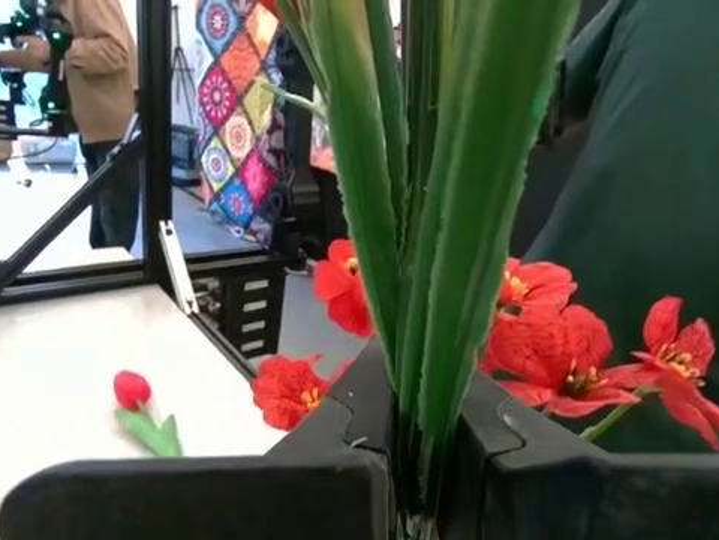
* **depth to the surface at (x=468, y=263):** 6 centimetres
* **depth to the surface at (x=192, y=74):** 359 centimetres
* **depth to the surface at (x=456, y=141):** 6 centimetres
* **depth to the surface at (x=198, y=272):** 82 centimetres
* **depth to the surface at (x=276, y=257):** 91 centimetres
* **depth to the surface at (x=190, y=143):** 393 centimetres
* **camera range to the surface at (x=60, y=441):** 44 centimetres
